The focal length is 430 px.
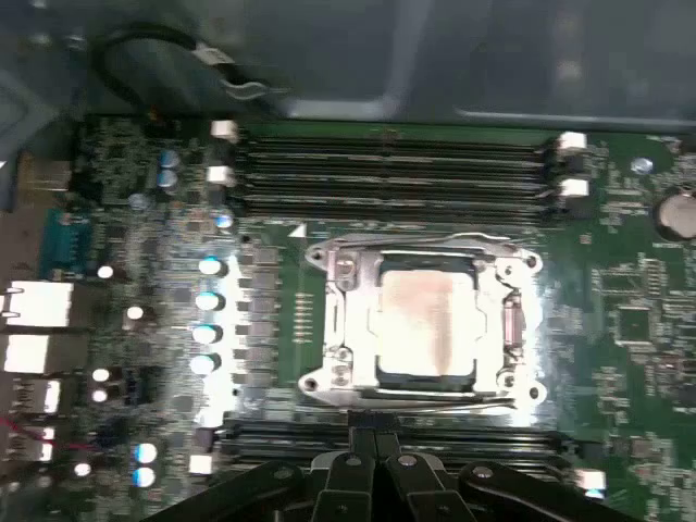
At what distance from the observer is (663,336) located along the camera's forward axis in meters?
0.188

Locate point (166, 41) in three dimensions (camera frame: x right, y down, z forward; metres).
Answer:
(-0.063, -0.078, 0.148)

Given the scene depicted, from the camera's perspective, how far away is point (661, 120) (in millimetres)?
192

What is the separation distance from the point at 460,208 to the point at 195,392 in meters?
0.142

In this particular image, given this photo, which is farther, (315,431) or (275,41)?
(315,431)

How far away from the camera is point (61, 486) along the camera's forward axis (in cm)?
17.8

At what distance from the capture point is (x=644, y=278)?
19.2 centimetres

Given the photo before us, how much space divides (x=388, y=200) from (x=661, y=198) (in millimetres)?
126

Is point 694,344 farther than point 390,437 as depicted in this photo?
Yes

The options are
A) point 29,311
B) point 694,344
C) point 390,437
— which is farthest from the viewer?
point 694,344

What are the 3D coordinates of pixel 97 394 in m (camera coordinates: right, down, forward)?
(-0.103, 0.052, 0.175)

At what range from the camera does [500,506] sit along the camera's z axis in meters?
0.102

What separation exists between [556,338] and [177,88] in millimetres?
195

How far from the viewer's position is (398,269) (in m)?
0.187

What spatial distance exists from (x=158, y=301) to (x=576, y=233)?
191 millimetres

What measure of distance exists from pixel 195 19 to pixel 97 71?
55mm

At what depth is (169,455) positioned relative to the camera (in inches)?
7.11

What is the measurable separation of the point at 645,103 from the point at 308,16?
146 millimetres

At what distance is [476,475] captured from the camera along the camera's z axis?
0.349 ft

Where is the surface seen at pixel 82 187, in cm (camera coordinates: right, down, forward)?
(-12.3, -3.6, 19.6)

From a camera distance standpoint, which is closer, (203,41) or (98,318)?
(203,41)

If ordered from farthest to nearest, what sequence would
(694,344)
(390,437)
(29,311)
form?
(694,344) → (29,311) → (390,437)

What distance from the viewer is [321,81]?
0.568 ft
